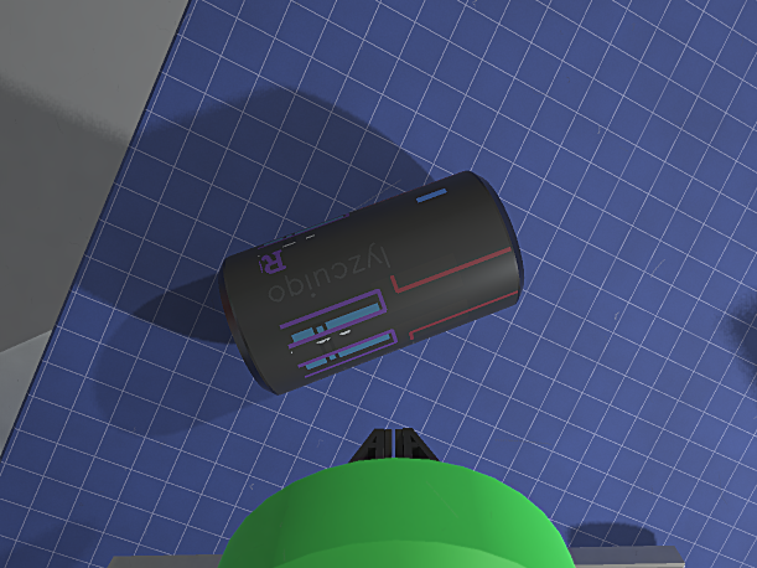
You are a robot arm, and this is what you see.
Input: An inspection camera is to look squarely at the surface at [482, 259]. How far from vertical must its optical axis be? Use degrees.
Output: 4
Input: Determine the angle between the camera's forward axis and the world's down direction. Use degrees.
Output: 9
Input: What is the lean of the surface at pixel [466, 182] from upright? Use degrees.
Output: 29
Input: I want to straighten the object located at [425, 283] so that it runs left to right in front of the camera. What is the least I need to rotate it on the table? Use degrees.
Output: 20
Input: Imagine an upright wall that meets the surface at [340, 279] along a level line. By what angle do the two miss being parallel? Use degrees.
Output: 72
